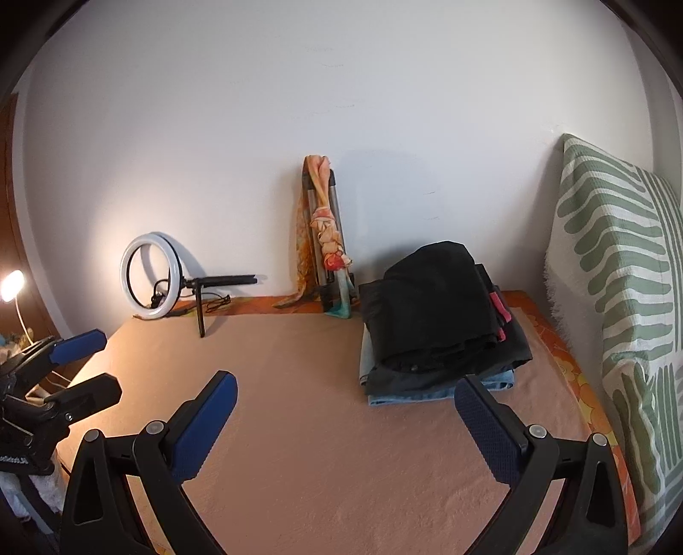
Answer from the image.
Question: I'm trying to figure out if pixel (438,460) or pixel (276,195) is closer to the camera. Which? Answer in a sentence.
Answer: Pixel (438,460) is closest.

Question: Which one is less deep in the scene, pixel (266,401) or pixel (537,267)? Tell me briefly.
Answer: Looks like pixel (266,401).

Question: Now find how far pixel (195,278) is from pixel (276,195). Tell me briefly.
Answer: Around 12.7 in, point to point.

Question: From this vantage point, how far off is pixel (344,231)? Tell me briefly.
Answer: Roughly 22.2 in.

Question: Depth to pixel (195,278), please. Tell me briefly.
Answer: Close to 24.7 in.

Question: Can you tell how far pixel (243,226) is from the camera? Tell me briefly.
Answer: Approximately 22.8 in.

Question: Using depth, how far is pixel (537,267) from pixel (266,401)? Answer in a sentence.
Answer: My estimate is 26.9 in.

